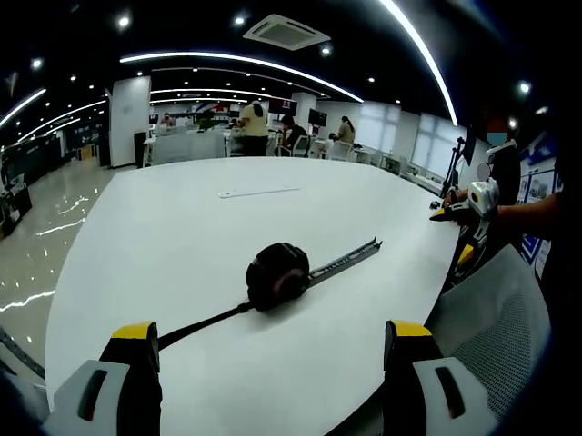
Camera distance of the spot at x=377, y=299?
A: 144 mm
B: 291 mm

B

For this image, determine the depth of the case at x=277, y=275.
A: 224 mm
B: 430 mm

A

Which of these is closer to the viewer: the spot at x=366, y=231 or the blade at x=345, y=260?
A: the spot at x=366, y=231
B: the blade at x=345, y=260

B

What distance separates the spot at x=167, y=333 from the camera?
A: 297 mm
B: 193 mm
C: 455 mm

B

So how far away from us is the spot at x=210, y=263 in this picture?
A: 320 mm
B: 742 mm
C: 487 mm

A

